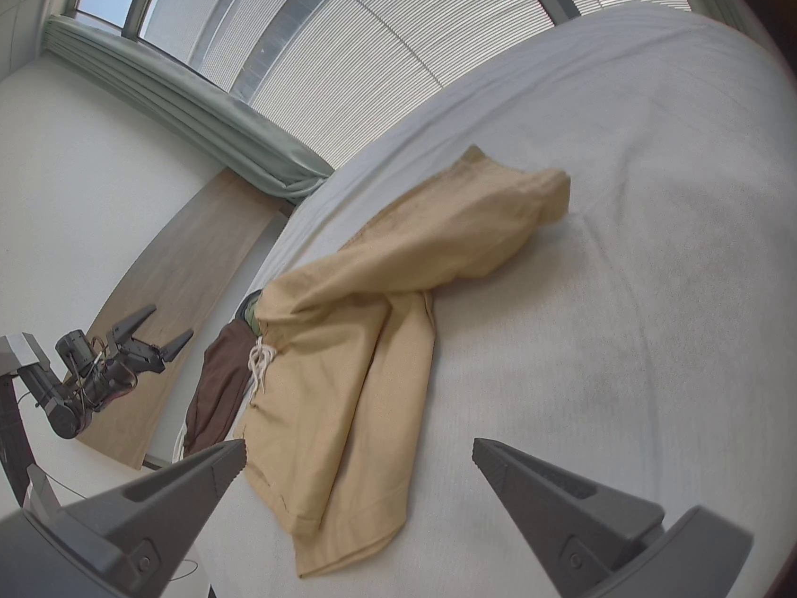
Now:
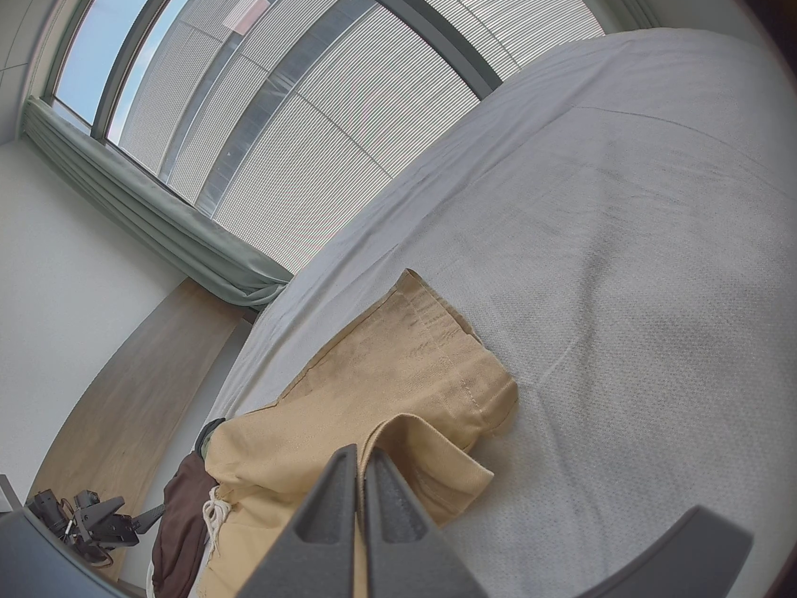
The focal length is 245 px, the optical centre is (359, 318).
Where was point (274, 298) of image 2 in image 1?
[314, 189]
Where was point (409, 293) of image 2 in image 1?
[474, 163]
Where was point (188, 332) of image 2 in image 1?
[225, 219]
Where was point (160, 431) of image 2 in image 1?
[196, 311]
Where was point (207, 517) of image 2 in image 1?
[253, 362]
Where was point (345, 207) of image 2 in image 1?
[396, 106]
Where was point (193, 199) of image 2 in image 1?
[228, 90]
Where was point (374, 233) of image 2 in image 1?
[433, 124]
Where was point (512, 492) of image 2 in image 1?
[564, 276]
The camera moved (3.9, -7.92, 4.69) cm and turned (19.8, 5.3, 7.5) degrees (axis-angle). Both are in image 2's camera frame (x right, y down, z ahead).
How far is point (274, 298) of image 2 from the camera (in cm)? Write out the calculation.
In image 1: (314, 189)
Lens distortion: too large to triangulate
Depth by eye ≈ 126.8 cm
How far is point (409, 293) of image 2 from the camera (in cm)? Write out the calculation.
In image 1: (474, 163)
Lens distortion: too large to triangulate
Depth by eye ≈ 26.3 cm
